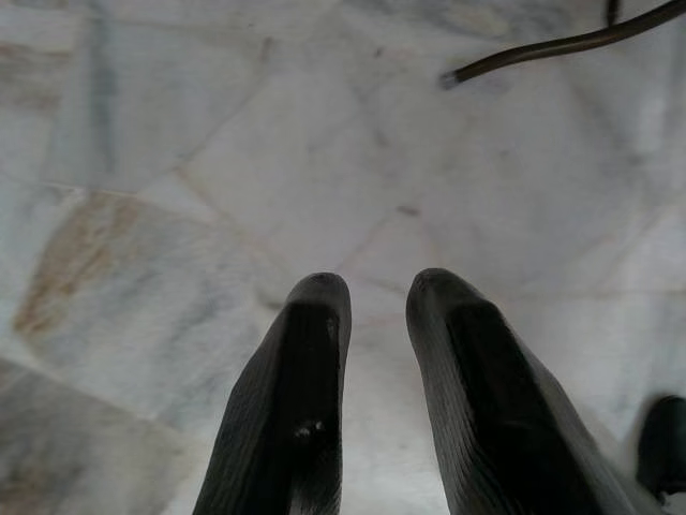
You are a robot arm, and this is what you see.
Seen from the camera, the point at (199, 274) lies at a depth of 781 millimeters.
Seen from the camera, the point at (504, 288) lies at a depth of 723 millimeters.
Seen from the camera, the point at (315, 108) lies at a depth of 821 millimeters.
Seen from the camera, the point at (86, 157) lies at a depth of 856 millimeters.
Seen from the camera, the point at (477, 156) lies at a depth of 786 millimeters.
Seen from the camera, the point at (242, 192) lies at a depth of 809 millimeters.
